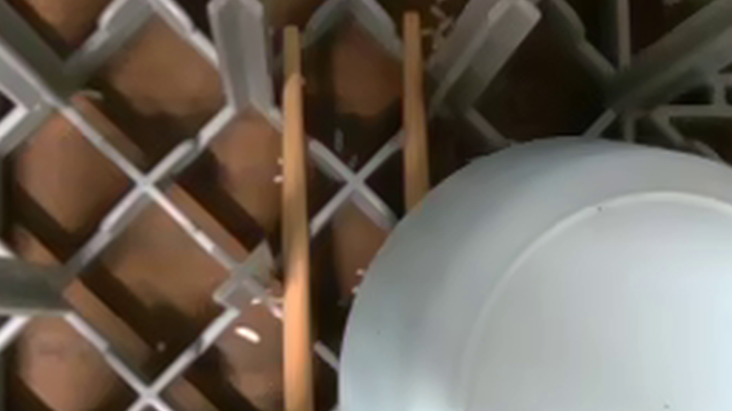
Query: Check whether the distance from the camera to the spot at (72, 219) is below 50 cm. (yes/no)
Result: Yes
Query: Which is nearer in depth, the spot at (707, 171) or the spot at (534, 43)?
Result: That's the spot at (707, 171).
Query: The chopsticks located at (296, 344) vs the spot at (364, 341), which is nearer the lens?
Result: That's the spot at (364, 341).
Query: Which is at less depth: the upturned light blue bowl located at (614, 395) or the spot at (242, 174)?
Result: the upturned light blue bowl located at (614, 395)
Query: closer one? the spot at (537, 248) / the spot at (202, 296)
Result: the spot at (537, 248)
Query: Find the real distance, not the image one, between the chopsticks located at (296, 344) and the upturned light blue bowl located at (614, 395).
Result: I'd say 9.2 cm.
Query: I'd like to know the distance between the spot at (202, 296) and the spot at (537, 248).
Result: Somewhere around 11.7 cm.
